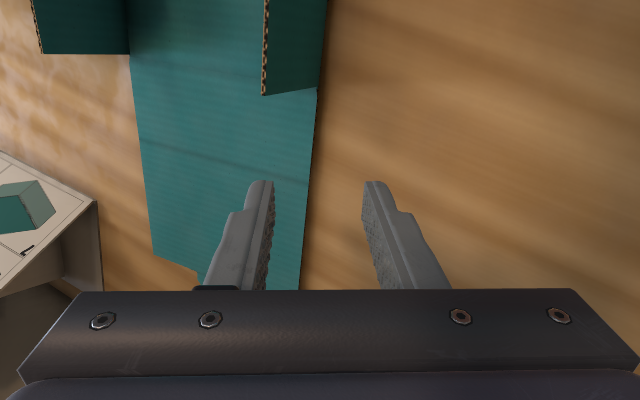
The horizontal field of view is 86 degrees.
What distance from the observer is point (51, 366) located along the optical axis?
0.193ft

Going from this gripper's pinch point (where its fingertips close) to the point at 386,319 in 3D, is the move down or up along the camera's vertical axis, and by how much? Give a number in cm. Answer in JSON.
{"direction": "down", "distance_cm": 2.4}

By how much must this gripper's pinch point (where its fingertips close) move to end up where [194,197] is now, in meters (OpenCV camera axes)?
(-0.131, -0.002, 0.201)

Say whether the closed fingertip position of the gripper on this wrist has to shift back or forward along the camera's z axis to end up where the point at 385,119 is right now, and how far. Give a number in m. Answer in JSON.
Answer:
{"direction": "forward", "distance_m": 0.104}

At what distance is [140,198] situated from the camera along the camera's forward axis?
0.41 metres

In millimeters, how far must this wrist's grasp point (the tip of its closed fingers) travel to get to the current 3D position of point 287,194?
157

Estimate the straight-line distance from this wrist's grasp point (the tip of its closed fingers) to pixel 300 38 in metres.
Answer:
0.12

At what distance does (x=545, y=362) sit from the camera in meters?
0.06

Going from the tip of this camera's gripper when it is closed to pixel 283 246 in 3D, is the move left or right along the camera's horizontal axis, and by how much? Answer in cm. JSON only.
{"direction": "left", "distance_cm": 3.6}

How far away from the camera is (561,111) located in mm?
222

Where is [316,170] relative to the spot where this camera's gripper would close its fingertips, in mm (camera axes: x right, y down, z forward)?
(-3, -26, 144)

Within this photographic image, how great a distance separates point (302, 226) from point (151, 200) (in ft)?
0.62

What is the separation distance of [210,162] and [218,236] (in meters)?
0.08

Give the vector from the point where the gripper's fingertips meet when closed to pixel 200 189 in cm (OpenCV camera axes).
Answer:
(-12.2, -1.1, 19.3)

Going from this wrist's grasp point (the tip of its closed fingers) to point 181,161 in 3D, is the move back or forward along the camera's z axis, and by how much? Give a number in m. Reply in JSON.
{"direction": "forward", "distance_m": 0.189}

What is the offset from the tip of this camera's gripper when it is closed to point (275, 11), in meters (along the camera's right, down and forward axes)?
(-0.024, -0.103, 0.026)

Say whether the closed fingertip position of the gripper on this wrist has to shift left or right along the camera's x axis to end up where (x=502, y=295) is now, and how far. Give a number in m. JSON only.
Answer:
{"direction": "right", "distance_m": 0.041}

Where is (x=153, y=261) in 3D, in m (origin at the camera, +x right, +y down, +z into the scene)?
(-0.217, 0.080, 0.451)

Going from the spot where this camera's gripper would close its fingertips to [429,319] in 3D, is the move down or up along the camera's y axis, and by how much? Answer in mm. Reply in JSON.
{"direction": "down", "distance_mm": 24}
